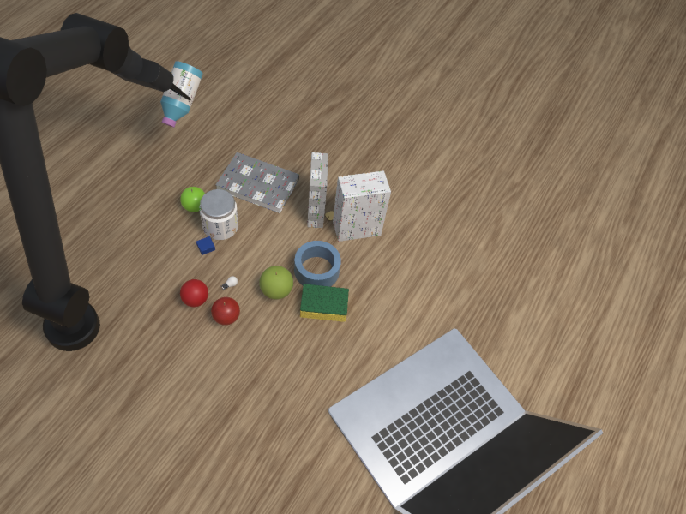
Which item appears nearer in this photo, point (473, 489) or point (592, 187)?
point (473, 489)

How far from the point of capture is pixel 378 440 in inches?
50.62

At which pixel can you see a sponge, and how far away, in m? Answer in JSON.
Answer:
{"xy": [324, 302], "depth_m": 1.415}

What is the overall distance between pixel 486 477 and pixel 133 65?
1032mm

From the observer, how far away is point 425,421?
1.316m

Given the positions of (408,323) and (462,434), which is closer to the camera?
(462,434)

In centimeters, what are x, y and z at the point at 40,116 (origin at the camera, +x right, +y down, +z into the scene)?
(-79.0, -36.6, 168.3)

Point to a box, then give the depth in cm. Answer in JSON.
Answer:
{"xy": [360, 206], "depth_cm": 144.4}

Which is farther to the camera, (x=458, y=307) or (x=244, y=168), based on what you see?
(x=244, y=168)

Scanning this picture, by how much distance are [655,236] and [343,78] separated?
3.091 ft

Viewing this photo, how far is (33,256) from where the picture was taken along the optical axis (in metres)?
1.136

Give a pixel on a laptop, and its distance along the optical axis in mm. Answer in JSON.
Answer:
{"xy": [453, 433], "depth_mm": 1306}

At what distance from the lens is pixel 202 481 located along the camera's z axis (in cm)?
122.9

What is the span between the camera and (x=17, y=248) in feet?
4.815

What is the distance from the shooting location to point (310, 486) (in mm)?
1241

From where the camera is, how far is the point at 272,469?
125.2cm

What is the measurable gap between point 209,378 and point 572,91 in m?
1.334

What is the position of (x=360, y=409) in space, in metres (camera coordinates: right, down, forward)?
(0.036, 0.312, 1.319)

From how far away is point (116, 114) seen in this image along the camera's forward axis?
1.709 m

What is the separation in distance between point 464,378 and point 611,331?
0.383m
